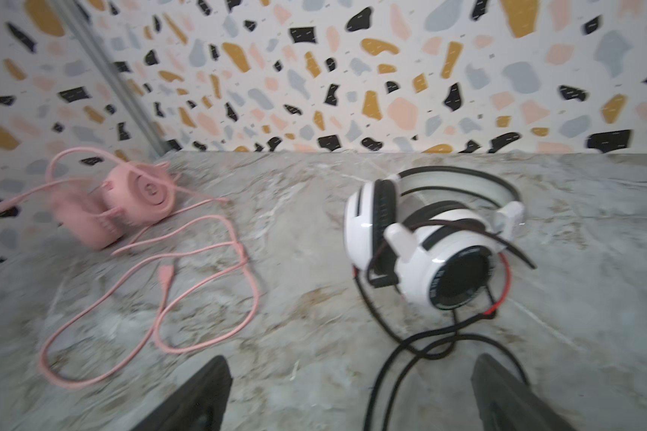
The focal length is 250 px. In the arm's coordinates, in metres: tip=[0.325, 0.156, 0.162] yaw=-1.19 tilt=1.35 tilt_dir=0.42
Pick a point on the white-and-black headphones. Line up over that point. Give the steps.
White-and-black headphones: pixel (434, 256)
Spot straight below the gripper: below the image
Error right in the image: about 0.059 m
Error up in the image: about 0.099 m
Image right, in the arm's axes = (cos(yaw), sin(yaw)) = (cos(-1.19), sin(-1.19)) = (0.372, -0.928)
Image up, in the arm's axes = (-sin(yaw), cos(yaw)) = (0.928, 0.372)
Move = error right * image right + error up * image up = 0.059 * (0.372, -0.928) + 0.099 * (0.928, 0.372) = (0.114, -0.018) m
New position = tip + move = (0.325, 0.156) + (0.114, -0.018) = (0.439, 0.138) m
Length of the move = sqrt(0.114^2 + (-0.018)^2) = 0.115 m
Lined up before moving (within 0.02 m)? 0.115 >= 0.02, so no
